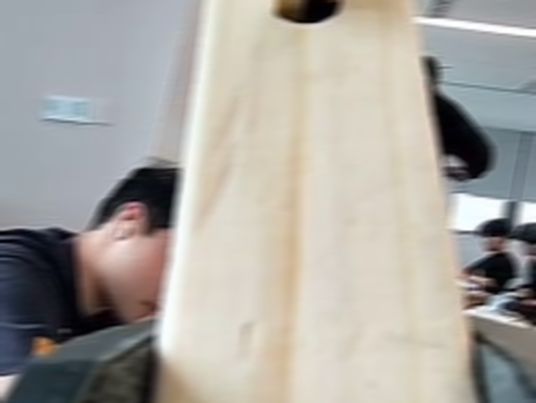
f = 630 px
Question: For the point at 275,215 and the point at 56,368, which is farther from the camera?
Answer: The point at 275,215.

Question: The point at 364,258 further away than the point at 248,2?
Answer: Nope.

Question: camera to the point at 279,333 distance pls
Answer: About 0.080 meters.

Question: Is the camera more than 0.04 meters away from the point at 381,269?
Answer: Yep.

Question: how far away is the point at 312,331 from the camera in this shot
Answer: About 0.080 meters.

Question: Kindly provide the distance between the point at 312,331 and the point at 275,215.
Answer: About 0.019 meters.

